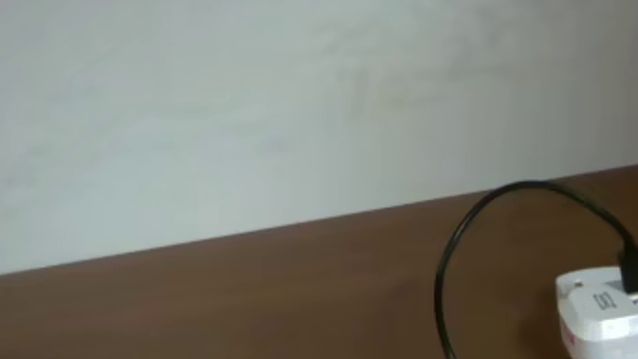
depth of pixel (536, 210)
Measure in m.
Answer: Estimated at 0.61m.
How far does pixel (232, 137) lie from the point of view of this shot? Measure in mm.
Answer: Depth: 645mm.
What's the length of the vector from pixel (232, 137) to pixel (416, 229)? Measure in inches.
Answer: Close to 8in.
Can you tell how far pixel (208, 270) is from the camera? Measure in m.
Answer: It's about 0.63m away.
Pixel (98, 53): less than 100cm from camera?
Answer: yep
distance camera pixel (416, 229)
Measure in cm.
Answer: Approximately 62cm.
